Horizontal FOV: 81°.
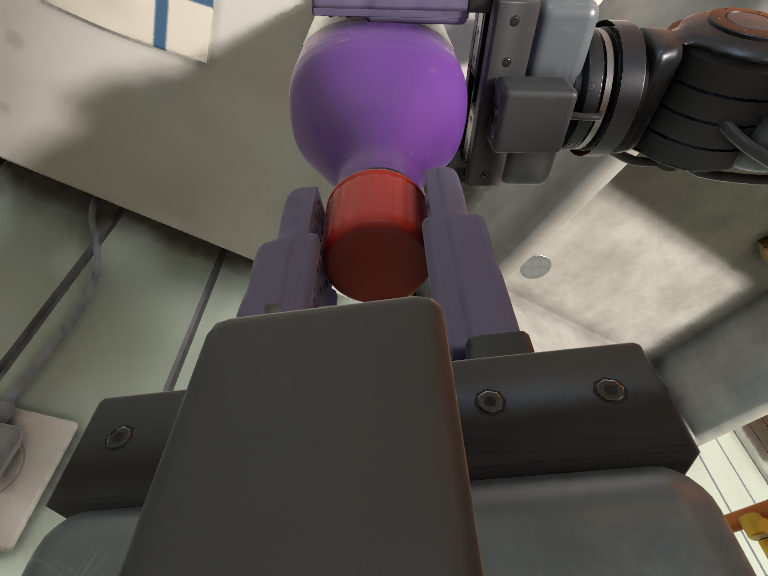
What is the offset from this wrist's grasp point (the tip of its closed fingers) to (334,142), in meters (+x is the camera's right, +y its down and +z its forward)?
(-0.017, -0.030, 0.018)

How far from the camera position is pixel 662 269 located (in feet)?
2.41

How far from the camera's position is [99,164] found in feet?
1.35

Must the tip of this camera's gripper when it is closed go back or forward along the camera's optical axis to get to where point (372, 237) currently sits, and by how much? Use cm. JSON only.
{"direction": "back", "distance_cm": 2.7}

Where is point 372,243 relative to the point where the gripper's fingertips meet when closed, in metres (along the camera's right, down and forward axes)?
(-0.001, 0.013, -0.026)

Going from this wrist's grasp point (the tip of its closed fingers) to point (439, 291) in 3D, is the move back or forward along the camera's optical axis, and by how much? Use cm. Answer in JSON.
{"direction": "back", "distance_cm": 5.3}

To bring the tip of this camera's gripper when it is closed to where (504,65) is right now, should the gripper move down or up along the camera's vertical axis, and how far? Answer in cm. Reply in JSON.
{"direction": "up", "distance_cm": 8.3}

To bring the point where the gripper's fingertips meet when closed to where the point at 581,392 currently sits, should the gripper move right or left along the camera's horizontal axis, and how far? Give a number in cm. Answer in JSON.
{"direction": "right", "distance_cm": 3.2}

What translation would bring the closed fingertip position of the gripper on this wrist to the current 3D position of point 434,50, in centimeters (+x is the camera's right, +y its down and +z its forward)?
(2.5, -7.9, 4.2)

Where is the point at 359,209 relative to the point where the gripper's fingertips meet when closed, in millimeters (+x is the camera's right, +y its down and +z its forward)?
(-5, 4, -27)

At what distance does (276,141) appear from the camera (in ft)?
1.31

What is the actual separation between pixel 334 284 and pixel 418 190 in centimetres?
4.2

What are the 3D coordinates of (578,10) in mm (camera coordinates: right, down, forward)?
(89, -127, 204)

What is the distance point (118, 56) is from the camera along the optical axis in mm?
350

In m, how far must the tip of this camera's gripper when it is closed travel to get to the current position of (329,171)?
0.04

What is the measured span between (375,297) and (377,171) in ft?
0.13

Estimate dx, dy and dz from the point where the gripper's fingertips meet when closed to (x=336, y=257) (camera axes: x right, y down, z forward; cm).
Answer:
(-1.2, 1.7, -2.2)

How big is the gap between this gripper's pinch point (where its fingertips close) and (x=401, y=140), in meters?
0.03

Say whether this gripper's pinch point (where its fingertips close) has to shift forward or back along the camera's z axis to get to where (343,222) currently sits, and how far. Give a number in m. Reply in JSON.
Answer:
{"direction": "back", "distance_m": 0.028}

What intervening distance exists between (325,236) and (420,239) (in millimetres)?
29
